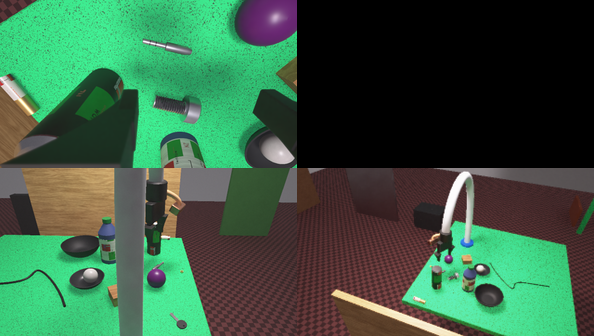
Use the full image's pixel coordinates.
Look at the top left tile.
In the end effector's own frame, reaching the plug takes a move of 0 centimetres left, 1 centimetre up and 11 centimetres forward.
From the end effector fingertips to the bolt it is 12 centimetres.
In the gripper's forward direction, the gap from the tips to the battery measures 11 centimetres.
